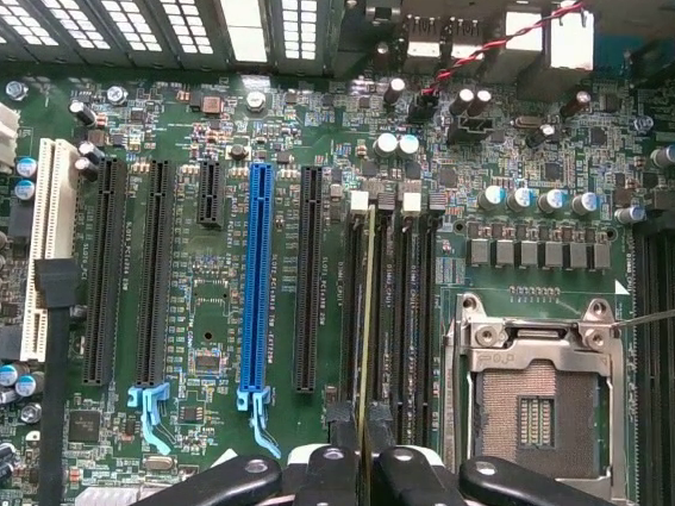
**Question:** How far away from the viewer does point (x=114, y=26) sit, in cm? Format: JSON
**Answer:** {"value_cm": 17.0}

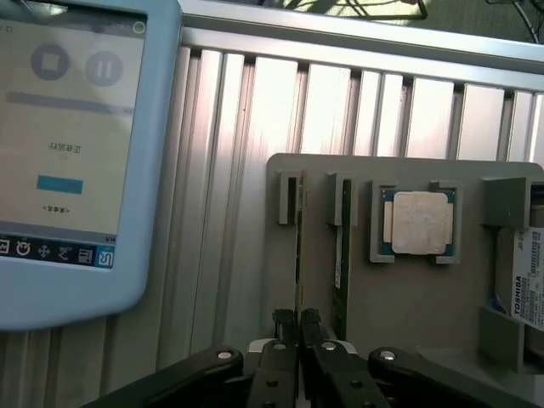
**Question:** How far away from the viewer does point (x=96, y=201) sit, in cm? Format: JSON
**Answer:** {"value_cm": 21.1}

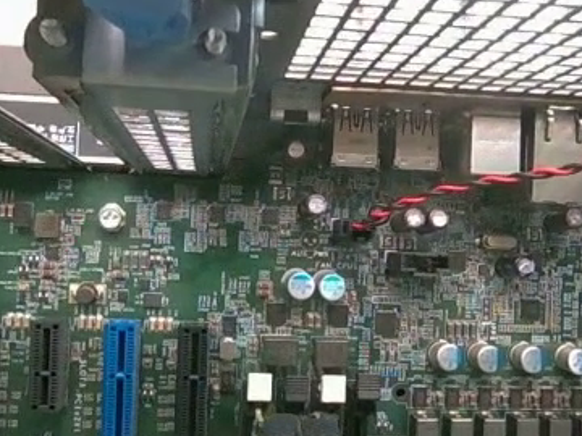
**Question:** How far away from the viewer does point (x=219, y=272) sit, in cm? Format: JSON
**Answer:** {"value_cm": 19.0}

